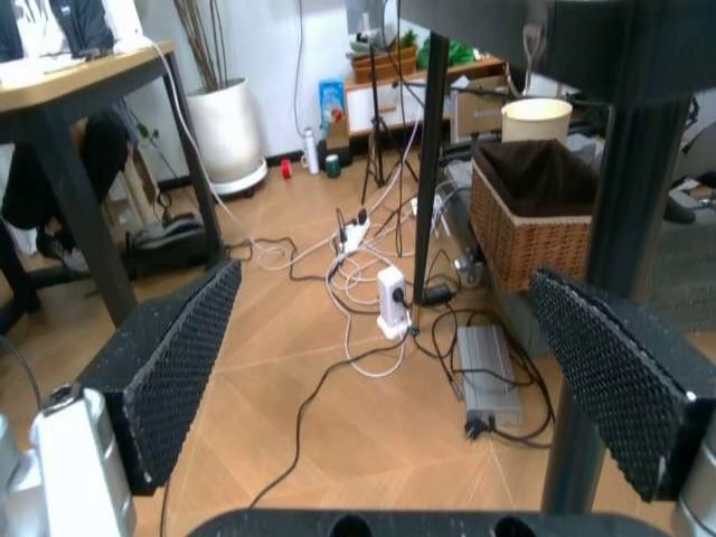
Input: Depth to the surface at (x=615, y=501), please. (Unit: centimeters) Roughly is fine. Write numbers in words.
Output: Seventy-seven centimetres
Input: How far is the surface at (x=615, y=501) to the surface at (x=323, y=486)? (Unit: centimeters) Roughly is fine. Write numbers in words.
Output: Sixty-five centimetres
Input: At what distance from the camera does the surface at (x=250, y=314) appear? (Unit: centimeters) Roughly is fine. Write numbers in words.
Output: One hundred forty-two centimetres
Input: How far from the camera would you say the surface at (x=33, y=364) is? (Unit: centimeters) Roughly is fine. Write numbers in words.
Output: One hundred forty centimetres
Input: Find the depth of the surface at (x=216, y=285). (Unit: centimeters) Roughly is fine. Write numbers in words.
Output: Twelve centimetres
